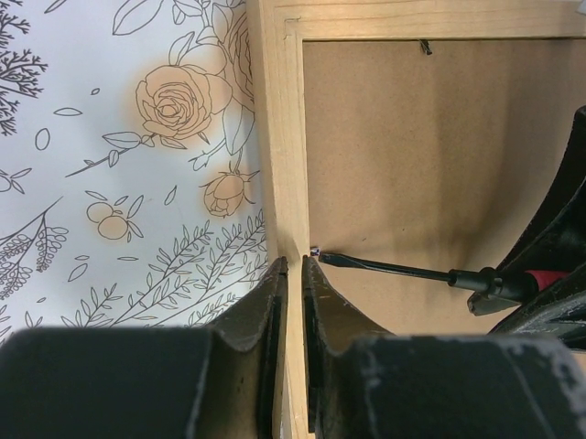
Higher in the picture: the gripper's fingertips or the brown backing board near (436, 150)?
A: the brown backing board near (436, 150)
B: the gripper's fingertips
A
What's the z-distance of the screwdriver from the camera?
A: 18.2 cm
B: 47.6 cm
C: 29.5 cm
A
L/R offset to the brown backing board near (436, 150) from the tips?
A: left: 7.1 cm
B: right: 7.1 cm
B
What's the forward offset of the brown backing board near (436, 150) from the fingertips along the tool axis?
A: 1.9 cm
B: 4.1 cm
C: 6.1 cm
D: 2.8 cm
C
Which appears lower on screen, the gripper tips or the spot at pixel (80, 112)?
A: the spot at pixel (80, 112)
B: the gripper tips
B
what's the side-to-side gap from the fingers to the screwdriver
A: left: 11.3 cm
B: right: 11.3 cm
B
